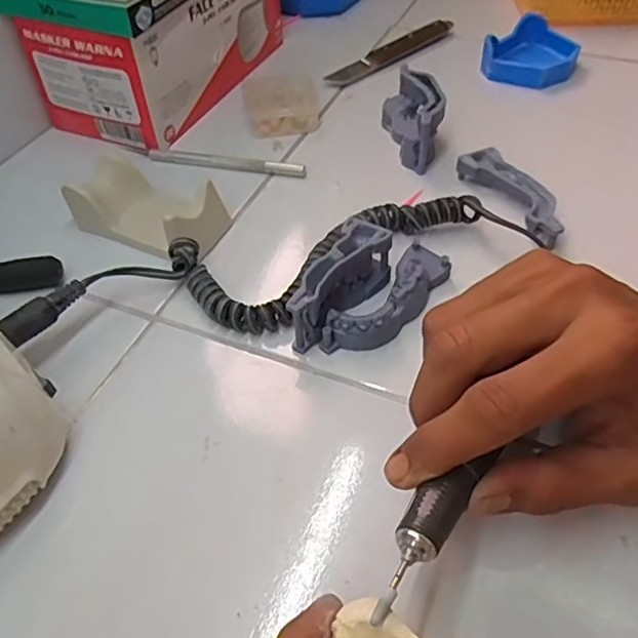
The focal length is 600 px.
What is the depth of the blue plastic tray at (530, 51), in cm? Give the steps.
Edges: (482, 51), (580, 51)
Actual span parallel to the image plane ≈ 8.2 cm
Apparent span = 580 − 482 = 98 px
Depth = focal length × actual span ÷ apparent span = 600 × 8.2 ÷ 98 = 50.2 cm
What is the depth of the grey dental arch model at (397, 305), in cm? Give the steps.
Edges: (328, 354), (446, 256)
Actual span parallel to the image plane ≈ 8.3 cm
Apparent span = √((446 − 328)² + (354 − 256)²) = 153 px
Depth = focal length × actual span ÷ apparent span = 600 × 8.3 ÷ 153 = 32.5 cm
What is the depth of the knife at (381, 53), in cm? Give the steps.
Edges: (327, 84), (452, 22)
Actual span parallel to the image plane ≈ 12.1 cm
Apparent span = √((452 − 327)² + (84 − 22)²) = 140 px
Depth = focal length × actual span ÷ apparent span = 600 × 12.1 ÷ 140 = 51.9 cm
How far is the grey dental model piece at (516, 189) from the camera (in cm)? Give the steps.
Edges: (463, 154), (562, 233)
Actual span parallel to the image plane ≈ 8.0 cm
Apparent span = √((562 − 463)² + (233 − 154)²) = 127 px
Depth = focal length × actual span ÷ apparent span = 600 × 8.0 ÷ 127 = 37.8 cm
